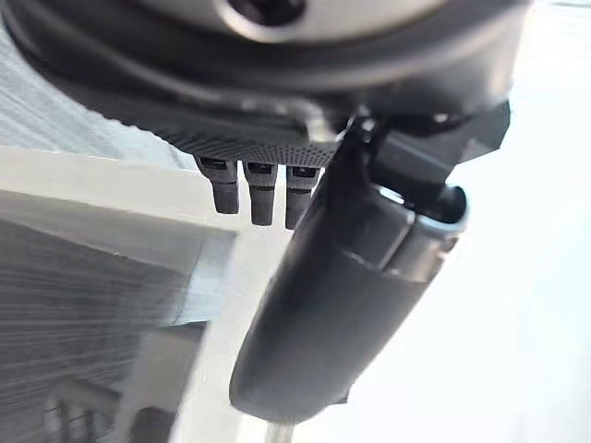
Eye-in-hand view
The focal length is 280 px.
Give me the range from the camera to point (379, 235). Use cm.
Roughly 5.1 cm from the viewpoint.
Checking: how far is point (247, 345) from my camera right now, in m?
Maybe 0.082 m.
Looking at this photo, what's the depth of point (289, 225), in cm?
Depth: 15.0 cm.
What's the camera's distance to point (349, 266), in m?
Around 0.055 m.
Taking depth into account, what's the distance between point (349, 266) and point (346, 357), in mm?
26 mm or so.
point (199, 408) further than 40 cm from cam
no
